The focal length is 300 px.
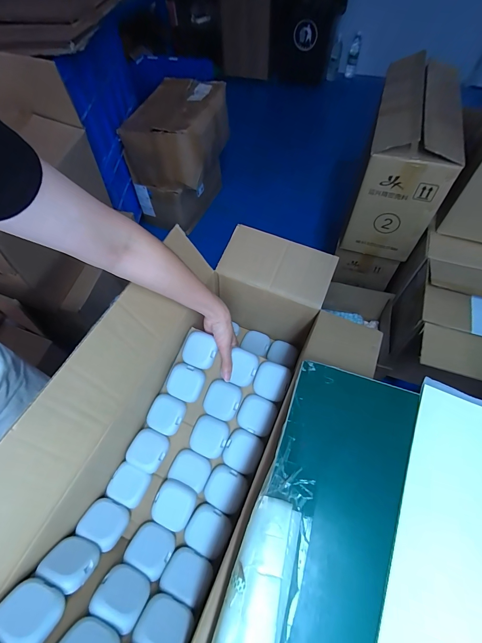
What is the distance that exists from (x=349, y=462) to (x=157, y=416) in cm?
34.0

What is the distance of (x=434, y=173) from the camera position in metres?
0.81

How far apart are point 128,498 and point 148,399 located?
0.528 ft

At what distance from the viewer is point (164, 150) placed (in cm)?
135.0

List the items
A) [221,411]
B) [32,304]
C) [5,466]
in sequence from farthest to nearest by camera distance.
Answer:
[32,304], [221,411], [5,466]

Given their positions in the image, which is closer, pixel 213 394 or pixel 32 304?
pixel 213 394

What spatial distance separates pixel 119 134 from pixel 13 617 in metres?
1.57

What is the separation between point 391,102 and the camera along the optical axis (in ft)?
3.04

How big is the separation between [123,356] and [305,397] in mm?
290

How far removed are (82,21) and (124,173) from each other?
522mm

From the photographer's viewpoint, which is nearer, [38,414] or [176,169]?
[38,414]

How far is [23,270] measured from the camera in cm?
82.1

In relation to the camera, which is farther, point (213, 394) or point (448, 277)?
point (448, 277)

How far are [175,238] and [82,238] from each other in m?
0.28

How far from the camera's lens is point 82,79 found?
104.5cm

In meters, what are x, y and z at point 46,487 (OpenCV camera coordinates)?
(-0.255, 0.217, 0.398)

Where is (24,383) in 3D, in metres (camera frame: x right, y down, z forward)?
(-0.402, 0.114, 0.564)

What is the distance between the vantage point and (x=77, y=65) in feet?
3.25

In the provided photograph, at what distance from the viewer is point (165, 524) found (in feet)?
1.61

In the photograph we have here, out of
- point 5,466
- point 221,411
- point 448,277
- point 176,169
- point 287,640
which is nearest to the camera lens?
point 287,640

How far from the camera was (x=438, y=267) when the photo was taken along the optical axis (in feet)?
2.83

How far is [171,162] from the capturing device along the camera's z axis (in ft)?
4.50

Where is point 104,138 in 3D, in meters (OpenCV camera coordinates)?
(-0.585, -0.786, 1.306)
